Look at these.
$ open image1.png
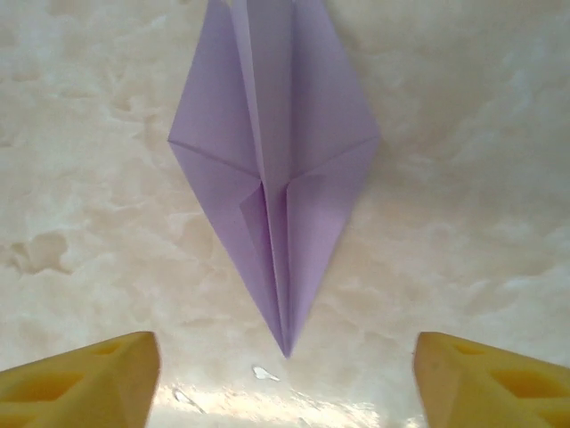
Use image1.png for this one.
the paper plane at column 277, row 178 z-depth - 20.6 centimetres
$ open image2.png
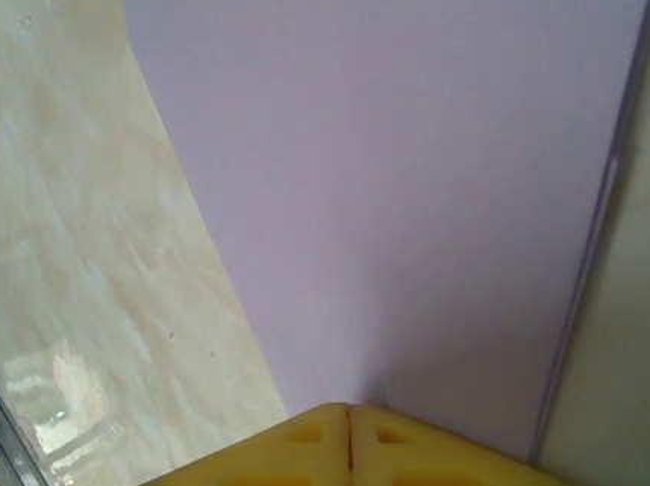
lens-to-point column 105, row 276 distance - 15.8 centimetres
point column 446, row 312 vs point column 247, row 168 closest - Point column 446, row 312
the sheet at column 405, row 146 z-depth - 7.7 centimetres
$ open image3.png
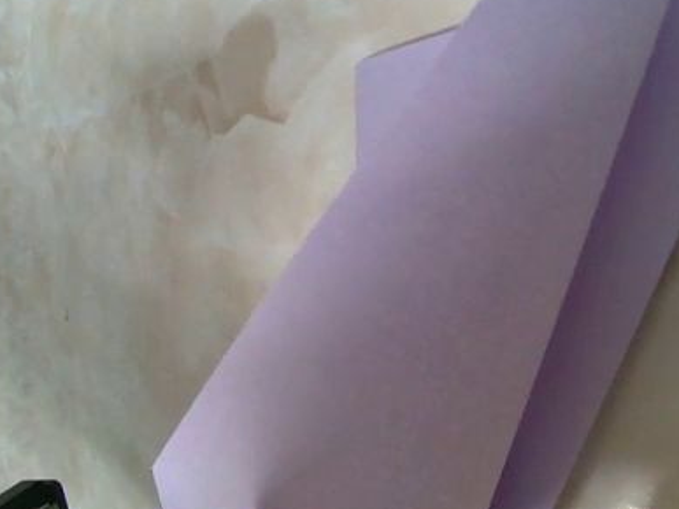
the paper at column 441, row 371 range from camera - 8.3 centimetres
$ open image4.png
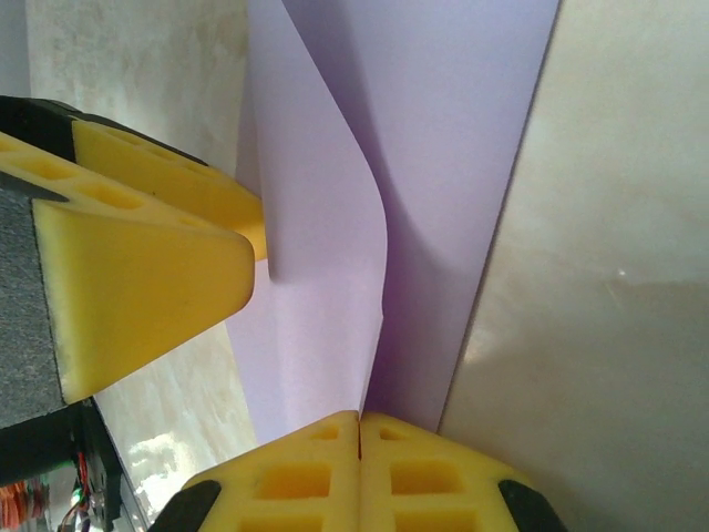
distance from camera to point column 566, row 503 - 7.1 centimetres
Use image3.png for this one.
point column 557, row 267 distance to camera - 7.7 centimetres
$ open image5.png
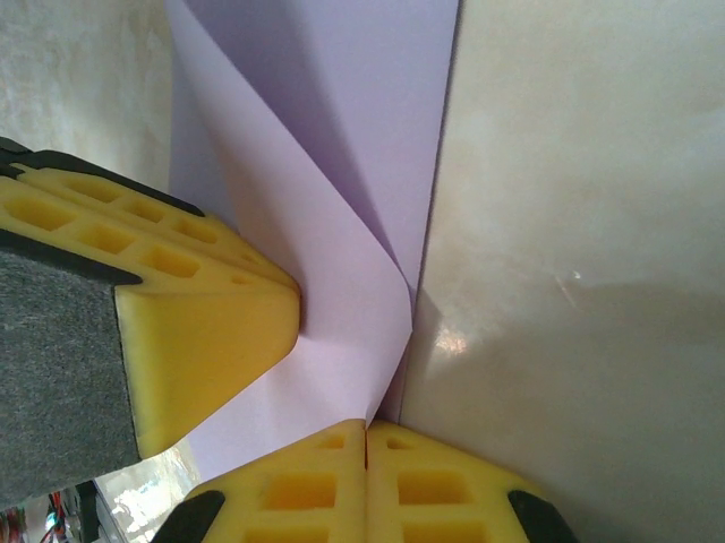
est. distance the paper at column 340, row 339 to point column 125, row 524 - 25.2 centimetres
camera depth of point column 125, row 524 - 26.1 centimetres
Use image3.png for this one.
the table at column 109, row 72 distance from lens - 24.2 centimetres
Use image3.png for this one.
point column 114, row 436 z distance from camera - 25.4 centimetres
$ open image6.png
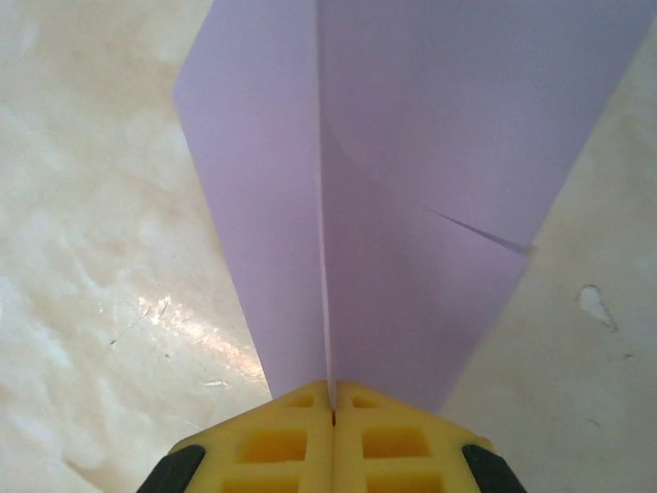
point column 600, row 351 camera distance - 9.3 centimetres
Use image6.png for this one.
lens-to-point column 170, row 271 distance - 10.9 centimetres
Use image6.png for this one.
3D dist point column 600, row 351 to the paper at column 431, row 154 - 6.1 centimetres
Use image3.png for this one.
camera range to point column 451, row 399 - 8.3 centimetres
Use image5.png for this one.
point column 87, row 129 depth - 19.2 centimetres
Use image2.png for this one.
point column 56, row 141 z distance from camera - 16.2 centimetres
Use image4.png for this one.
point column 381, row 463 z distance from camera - 6.9 centimetres
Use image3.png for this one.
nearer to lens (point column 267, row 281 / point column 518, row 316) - Point column 518, row 316
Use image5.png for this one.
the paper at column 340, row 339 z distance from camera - 9.6 centimetres
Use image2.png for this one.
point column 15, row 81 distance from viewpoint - 17.4 centimetres
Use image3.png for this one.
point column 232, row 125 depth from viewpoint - 17.9 centimetres
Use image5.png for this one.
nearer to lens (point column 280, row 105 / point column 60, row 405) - Point column 60, row 405
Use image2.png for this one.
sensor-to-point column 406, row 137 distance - 7.7 centimetres
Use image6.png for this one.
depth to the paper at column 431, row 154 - 9.8 centimetres
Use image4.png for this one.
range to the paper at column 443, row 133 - 8.2 centimetres
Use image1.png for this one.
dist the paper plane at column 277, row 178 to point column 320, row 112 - 4.6 centimetres
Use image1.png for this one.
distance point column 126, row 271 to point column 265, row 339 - 9.6 centimetres
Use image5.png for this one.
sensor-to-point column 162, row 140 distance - 14.2 centimetres
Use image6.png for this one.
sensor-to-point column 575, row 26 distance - 9.2 centimetres
